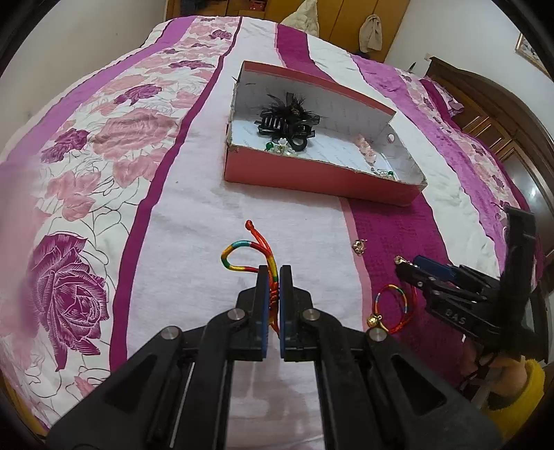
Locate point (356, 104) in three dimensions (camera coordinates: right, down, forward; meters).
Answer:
(0.138, -0.192, 0.296)

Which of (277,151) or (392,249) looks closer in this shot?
(392,249)

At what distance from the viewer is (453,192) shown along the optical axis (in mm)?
359

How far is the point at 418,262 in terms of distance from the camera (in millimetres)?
208

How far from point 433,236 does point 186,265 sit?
322 mm

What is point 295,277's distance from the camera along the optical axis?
6.78 inches

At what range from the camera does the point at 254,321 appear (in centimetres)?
7.0

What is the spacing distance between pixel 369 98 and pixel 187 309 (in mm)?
374

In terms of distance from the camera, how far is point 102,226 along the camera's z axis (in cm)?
14.8

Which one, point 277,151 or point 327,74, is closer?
point 277,151

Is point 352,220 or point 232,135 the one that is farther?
point 232,135

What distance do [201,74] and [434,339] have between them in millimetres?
596

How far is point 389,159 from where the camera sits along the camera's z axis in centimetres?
33.1

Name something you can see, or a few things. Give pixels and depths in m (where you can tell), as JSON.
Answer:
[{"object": "rainbow cord bracelet", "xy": [248, 254]}, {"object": "red box", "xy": [321, 172], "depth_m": 0.207}, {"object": "dark wooden headboard", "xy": [501, 114]}, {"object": "gold bell", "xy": [374, 320], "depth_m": 0.162}, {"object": "black feather hair clip", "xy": [287, 121], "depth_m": 0.259}]

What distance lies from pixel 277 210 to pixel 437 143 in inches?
28.91

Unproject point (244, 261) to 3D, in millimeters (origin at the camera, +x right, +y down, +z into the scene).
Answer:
(-23, 33, 169)

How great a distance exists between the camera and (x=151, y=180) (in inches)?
7.49

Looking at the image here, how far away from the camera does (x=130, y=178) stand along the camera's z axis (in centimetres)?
18.5
